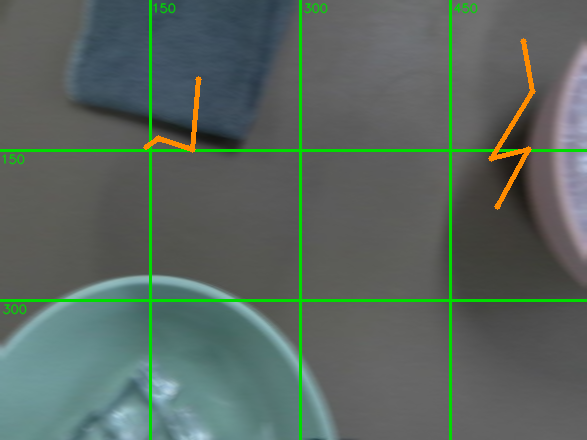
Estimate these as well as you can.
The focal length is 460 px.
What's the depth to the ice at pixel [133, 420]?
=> The distance from the camera to the ice at pixel [133, 420] is 189 millimetres.
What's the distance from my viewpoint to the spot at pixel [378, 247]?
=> The estimated depth of the spot at pixel [378, 247] from the camera is 309 millimetres.
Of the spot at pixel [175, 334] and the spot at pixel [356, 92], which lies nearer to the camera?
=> Comparing the spot at pixel [175, 334] with the spot at pixel [356, 92], the nearer to the camera is the spot at pixel [175, 334].
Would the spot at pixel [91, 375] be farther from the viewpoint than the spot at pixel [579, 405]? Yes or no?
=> no
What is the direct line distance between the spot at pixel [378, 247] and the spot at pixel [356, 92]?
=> distance from the spot at pixel [378, 247] to the spot at pixel [356, 92] is roughly 107 millimetres
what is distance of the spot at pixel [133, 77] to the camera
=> From where the picture was taken, the spot at pixel [133, 77] is about 303 millimetres away.
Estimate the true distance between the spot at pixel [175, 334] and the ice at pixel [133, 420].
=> The actual distance between the spot at pixel [175, 334] and the ice at pixel [133, 420] is close to 39 millimetres.
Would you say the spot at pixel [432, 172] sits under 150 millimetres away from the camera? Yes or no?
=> no
